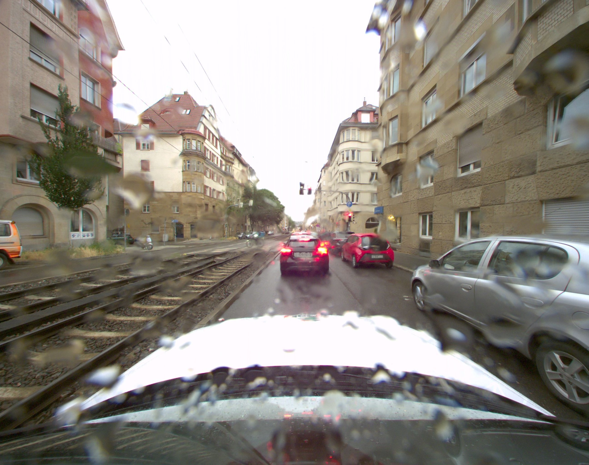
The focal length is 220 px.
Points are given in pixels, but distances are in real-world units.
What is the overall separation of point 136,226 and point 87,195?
25.4 metres

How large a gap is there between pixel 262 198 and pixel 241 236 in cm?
1972

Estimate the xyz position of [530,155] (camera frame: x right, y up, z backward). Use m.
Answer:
(6.83, 2.19, -6.50)

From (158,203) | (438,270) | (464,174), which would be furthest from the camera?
(158,203)

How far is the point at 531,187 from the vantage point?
645 cm

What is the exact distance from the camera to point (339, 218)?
107 feet

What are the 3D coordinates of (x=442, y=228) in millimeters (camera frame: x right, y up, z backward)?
(6832, 120, -10441)

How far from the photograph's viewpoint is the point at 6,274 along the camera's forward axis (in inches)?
323

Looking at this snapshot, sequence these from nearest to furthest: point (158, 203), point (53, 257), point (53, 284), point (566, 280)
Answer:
1. point (566, 280)
2. point (53, 284)
3. point (53, 257)
4. point (158, 203)

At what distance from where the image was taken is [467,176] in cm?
888

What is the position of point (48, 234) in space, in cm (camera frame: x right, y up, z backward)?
(-1641, -21, -1449)

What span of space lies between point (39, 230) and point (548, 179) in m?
24.8

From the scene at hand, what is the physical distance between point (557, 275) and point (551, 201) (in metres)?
6.20

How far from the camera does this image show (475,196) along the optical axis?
850cm

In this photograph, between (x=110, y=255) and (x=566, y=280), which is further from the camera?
(x=110, y=255)

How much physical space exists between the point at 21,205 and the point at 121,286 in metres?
13.7

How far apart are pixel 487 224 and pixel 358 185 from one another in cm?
2685

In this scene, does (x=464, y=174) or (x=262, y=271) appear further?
(x=464, y=174)

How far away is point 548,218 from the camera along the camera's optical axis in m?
6.13

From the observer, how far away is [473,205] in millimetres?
8594

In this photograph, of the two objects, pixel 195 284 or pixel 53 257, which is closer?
pixel 195 284

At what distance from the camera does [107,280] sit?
7.46 metres

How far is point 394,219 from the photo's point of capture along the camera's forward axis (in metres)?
17.1
